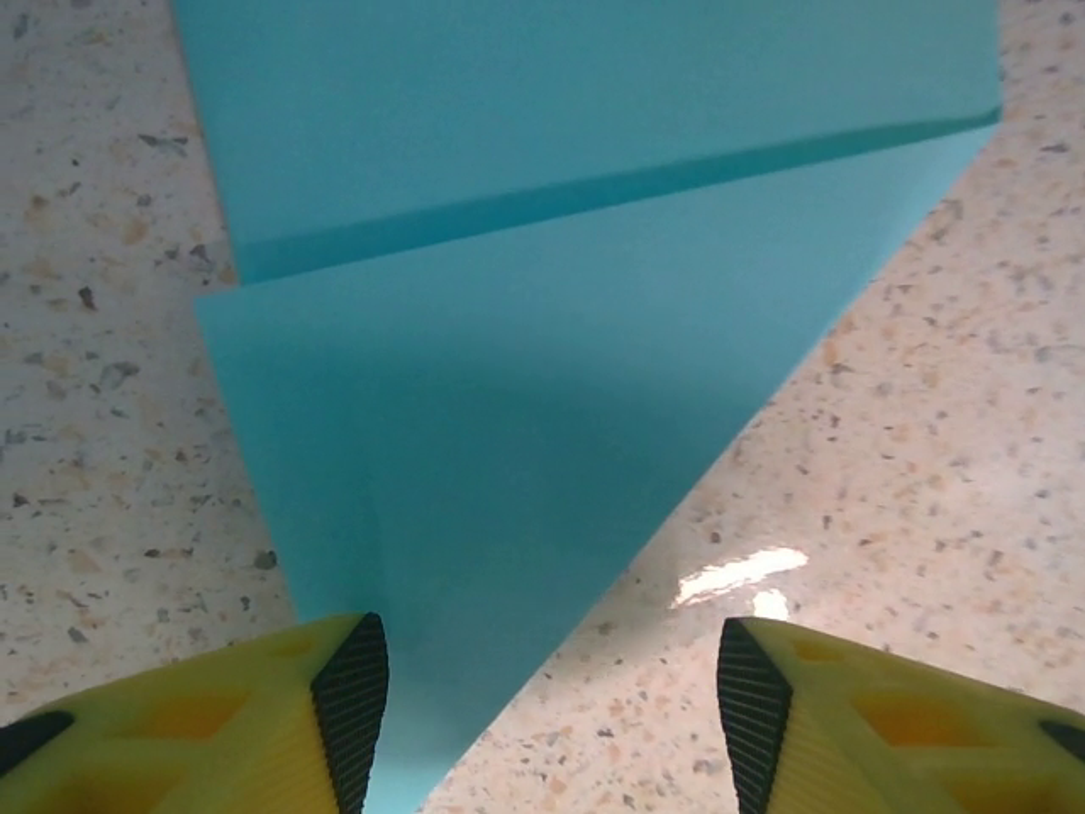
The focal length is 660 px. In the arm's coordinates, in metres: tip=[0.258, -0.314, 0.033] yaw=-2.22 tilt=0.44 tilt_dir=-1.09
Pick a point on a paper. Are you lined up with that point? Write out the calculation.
Paper: at (560, 390)
Going straight down, the gripper lands at: (527, 593)
Gap right in the image: about 0.006 m
Gap up in the image: about 0.035 m
Image right, in the arm's axes = (cos(yaw), sin(yaw)) = (cos(-2.22), sin(-2.22)) = (-0.605, -0.797)
Image up, in the arm's axes = (-sin(yaw), cos(yaw)) = (0.797, -0.605)
Move = gap right * image right + gap up * image up = 0.006 * (-0.605, -0.797) + 0.035 * (0.797, -0.605) = (0.024, -0.026) m
Target = tip + move = (0.258, -0.314) + (0.024, -0.026) = (0.282, -0.340) m
Length of the move = sqrt(0.024^2 + (-0.026)^2) = 0.035 m
Lined up (within 0.02 m)? 0.035 >= 0.02, so no
